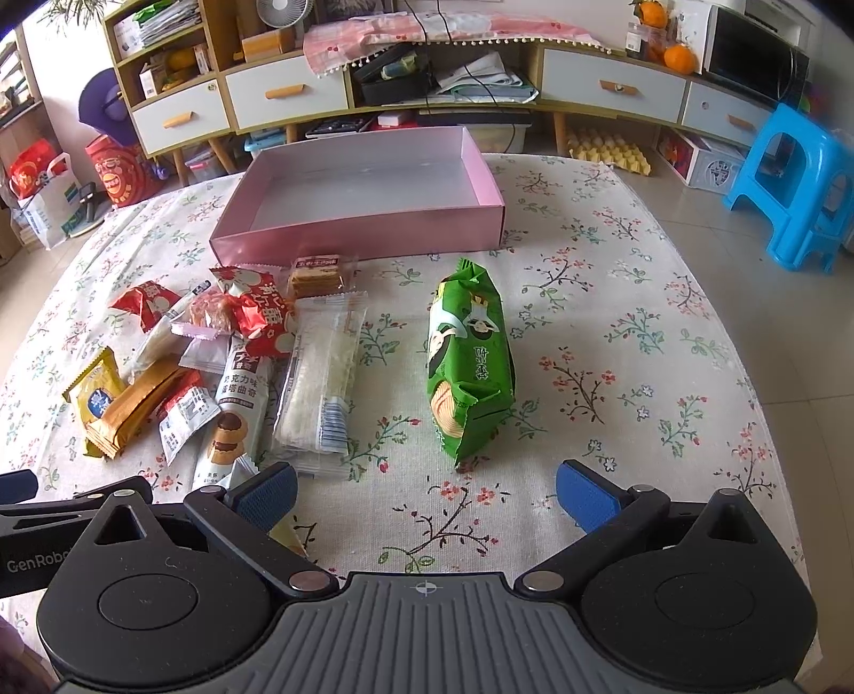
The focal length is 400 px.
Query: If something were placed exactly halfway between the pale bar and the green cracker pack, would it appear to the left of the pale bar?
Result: No.
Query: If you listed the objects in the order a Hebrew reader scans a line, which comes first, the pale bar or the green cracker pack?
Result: The green cracker pack.
